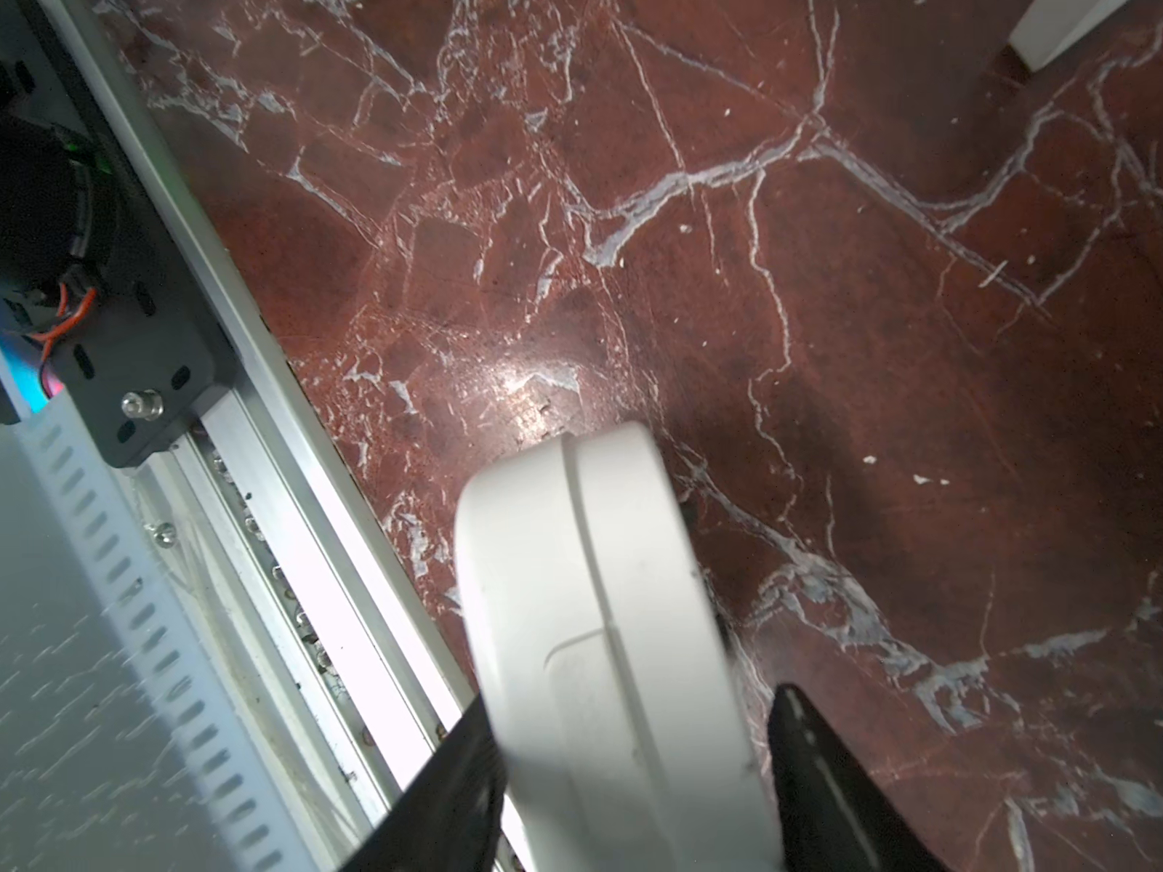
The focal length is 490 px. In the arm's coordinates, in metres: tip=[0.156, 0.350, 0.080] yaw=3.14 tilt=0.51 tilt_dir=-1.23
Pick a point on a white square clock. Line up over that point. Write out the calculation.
White square clock: at (599, 589)
Spot straight below the gripper: (638, 709)
Gap right in the image ≈ -0.003 m
Gap up in the image ≈ 0.027 m
Image right, in the arm's axes = (cos(yaw), sin(yaw)) = (cos(3.14), sin(3.14)) = (-1.000, 0.002)
Image up, in the arm's axes = (-sin(yaw), cos(yaw)) = (-0.002, -1.000)
Move = gap right × image right + gap up × image up = -0.003 × (-1.000, 0.002) + 0.027 × (-0.002, -1.000) = (0.003, -0.027) m
New position = tip + move = (0.156, 0.350) + (0.003, -0.027) = (0.159, 0.323) m
Length of the move = √(0.003² + (-0.027)²) = 0.027 m
Lined up to begin with (within 0.02 m)? 0.027 ≥ 0.02, so no
